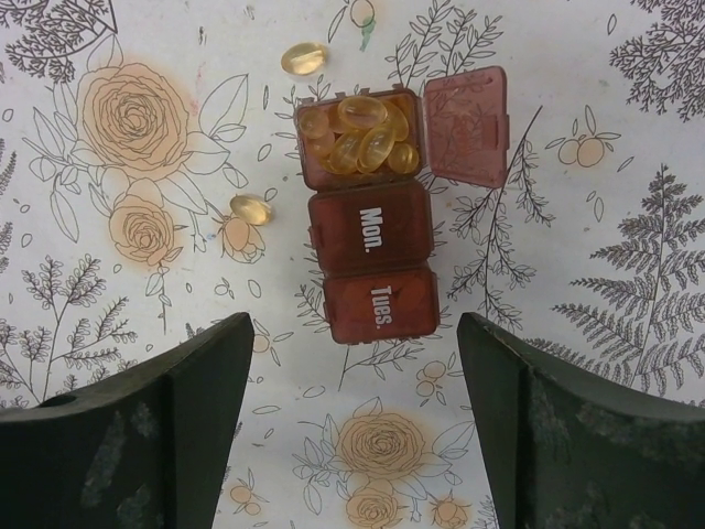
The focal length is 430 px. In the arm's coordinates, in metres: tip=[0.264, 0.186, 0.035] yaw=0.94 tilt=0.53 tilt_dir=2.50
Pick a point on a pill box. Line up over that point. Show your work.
Pill box: pixel (370, 228)
Going straight down, the gripper lands at: (351, 319)
Offset right in the image ≈ 0.007 m
Offset up in the image ≈ 0.033 m
Image right, in the arm's axes = (cos(yaw), sin(yaw)) = (cos(0.94), sin(0.94)) = (0.590, 0.808)
Image up, in the arm's axes = (-sin(yaw), cos(yaw)) = (-0.808, 0.590)
Move = offset right · image right + offset up · image up = 0.007 · (0.590, 0.808) + 0.033 · (-0.808, 0.590) = (-0.023, 0.025) m
New position = tip + move = (0.264, 0.186) + (-0.023, 0.025) = (0.241, 0.211) m
Length of the move = √((-0.023)² + 0.025²) = 0.034 m
Lined up already (within 0.02 m)? 0.034 ≥ 0.02, so no
